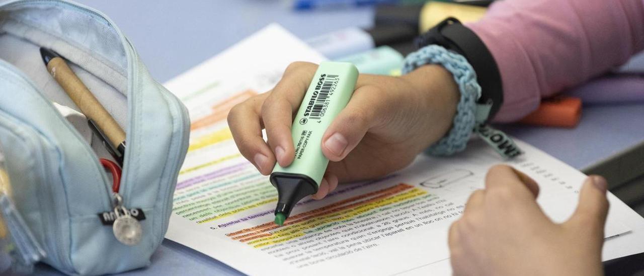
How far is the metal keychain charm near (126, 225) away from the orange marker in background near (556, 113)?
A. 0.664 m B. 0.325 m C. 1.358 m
B
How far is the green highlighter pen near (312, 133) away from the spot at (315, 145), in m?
0.010 m.
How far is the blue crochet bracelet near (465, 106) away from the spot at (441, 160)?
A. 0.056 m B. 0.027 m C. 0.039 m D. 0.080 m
C
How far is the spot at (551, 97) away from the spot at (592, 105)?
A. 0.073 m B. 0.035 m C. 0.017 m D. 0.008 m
B
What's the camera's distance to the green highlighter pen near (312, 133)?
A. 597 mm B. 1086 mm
A
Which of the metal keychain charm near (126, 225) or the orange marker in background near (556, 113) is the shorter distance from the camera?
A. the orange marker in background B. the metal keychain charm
B
